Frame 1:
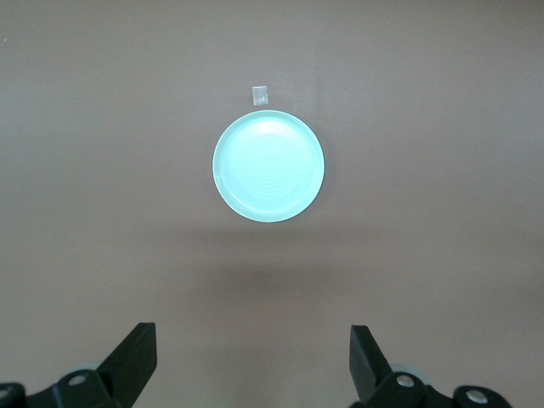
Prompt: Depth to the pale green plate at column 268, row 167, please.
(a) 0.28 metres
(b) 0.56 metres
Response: (b)

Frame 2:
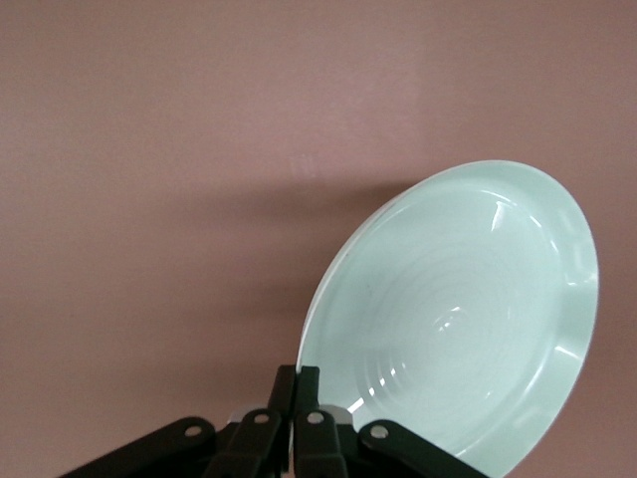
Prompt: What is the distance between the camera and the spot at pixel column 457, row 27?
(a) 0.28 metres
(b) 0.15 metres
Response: (a)

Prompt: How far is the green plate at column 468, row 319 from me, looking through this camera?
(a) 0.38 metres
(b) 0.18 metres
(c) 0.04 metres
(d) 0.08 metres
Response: (b)

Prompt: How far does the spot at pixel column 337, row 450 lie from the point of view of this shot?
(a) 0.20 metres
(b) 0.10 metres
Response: (b)

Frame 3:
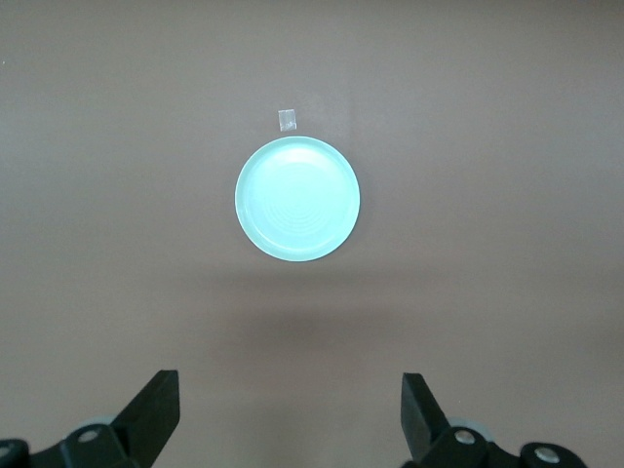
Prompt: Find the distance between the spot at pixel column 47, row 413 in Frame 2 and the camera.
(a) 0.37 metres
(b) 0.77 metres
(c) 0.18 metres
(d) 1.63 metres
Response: (a)

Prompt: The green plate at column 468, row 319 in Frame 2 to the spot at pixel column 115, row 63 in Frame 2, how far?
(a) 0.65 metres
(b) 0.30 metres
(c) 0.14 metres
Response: (b)

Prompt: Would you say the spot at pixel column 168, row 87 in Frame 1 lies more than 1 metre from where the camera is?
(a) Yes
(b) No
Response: (b)

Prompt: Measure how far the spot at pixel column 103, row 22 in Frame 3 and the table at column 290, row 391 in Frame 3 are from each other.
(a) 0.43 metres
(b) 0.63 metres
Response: (b)

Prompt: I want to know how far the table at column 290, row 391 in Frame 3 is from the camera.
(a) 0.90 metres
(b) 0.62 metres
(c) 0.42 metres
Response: (b)

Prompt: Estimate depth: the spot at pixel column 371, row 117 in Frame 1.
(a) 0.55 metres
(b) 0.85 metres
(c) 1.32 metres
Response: (a)

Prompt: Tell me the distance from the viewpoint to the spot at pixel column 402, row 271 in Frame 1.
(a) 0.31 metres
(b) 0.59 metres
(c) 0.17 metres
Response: (b)

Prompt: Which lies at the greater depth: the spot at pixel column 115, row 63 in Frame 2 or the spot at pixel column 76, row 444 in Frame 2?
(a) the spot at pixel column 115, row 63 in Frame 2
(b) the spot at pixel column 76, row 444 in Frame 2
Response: (b)

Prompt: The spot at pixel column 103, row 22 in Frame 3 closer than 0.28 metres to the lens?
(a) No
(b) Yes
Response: (a)

